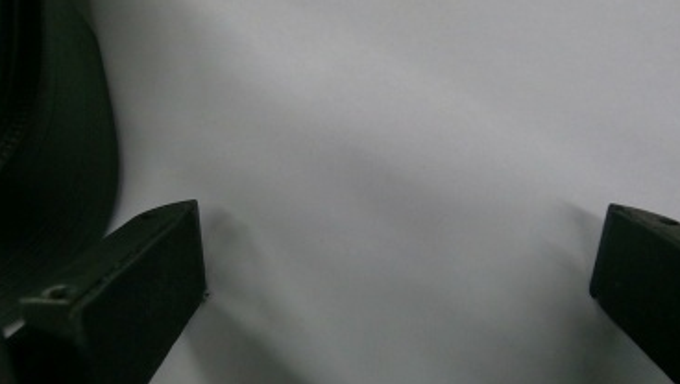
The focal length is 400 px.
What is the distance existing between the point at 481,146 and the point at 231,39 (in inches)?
3.81

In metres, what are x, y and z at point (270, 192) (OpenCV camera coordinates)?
(-0.021, 0.000, 0.125)

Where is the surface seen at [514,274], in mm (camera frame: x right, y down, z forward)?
(49, 23, 111)

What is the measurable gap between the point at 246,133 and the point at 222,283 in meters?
0.051

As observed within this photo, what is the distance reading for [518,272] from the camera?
4.36 inches

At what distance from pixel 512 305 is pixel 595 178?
0.048 m

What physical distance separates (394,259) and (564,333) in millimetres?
49

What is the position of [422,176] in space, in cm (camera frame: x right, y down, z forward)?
(2.5, -0.5, 12.2)

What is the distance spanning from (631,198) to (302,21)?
125 millimetres

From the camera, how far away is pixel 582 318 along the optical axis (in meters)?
0.106

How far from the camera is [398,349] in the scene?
10.6 centimetres

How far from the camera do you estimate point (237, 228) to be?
0.121 m

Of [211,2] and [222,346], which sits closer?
[222,346]

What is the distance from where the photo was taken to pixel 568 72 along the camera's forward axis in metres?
0.134

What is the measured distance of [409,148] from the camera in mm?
127

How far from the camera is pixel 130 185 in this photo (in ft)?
0.399

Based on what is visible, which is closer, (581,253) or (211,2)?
(581,253)

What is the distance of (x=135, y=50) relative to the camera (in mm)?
148

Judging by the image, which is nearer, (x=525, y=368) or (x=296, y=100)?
(x=525, y=368)

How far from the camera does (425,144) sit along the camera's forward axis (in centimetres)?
12.7

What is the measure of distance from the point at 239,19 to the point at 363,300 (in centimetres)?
11.2
